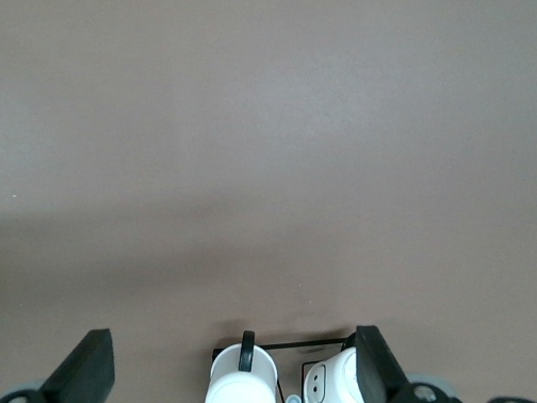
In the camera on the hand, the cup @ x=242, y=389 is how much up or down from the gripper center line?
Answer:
0.213 metres down
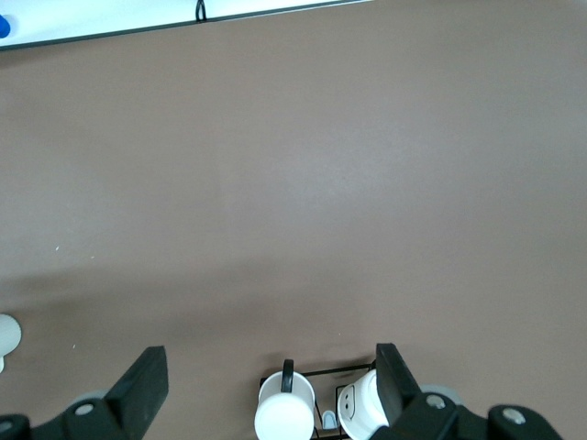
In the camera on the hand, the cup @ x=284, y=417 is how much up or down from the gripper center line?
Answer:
0.249 metres down
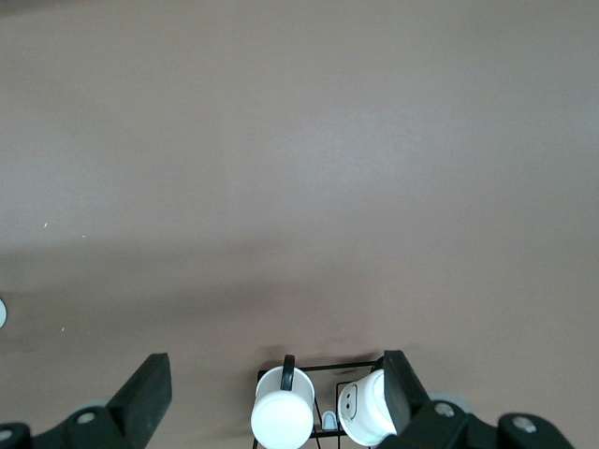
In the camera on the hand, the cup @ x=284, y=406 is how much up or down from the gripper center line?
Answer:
0.213 metres down
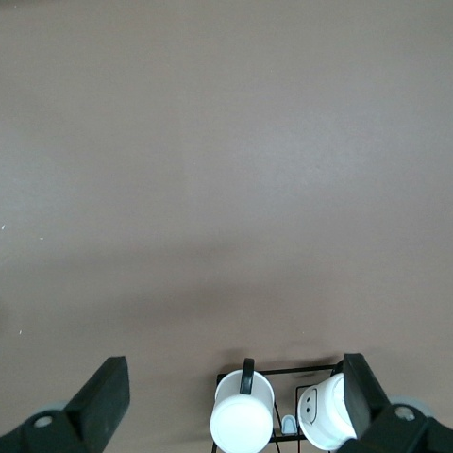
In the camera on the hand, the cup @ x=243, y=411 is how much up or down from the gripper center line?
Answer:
0.214 metres down
